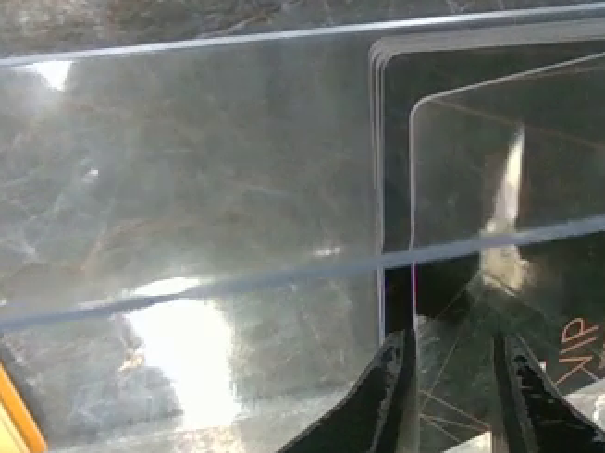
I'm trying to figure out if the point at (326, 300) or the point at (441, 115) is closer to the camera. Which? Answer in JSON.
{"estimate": "point at (441, 115)"}
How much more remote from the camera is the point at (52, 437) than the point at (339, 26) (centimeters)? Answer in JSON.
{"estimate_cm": 5.0}
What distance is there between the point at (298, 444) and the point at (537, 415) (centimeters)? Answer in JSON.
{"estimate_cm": 3.0}
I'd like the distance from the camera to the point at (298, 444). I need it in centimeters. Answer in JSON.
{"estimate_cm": 9.4}
